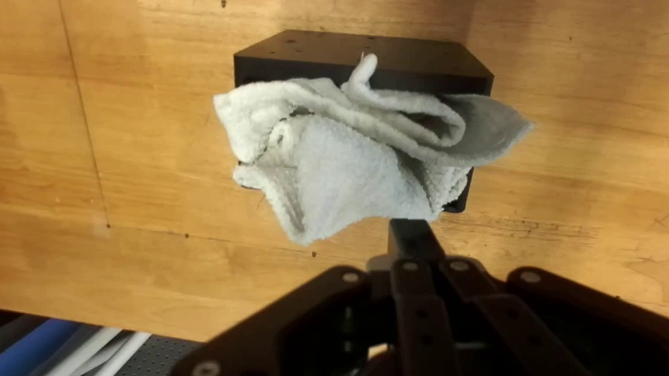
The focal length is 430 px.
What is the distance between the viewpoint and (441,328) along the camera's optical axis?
0.302ft

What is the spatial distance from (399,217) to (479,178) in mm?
196

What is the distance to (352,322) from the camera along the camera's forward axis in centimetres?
11.9

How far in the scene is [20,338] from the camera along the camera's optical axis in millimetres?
1081

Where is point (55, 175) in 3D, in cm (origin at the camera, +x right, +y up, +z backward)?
(-28.4, 1.3, -43.6)

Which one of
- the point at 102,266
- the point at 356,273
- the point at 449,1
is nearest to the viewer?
the point at 356,273

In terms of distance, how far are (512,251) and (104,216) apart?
1.353 feet

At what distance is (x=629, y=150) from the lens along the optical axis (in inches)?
13.81

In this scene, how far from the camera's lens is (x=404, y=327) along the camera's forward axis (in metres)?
0.09

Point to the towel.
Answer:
(359,170)

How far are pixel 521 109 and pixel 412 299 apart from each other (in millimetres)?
291

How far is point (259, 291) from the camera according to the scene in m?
0.47

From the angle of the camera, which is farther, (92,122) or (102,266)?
(102,266)

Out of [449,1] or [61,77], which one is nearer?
[449,1]

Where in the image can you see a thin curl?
[363,69]

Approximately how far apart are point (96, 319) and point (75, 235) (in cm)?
12.0

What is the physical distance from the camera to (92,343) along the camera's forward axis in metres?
0.86

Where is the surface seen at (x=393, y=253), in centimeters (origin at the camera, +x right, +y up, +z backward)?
(2.1, -2.3, -15.1)

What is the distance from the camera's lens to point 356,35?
329mm
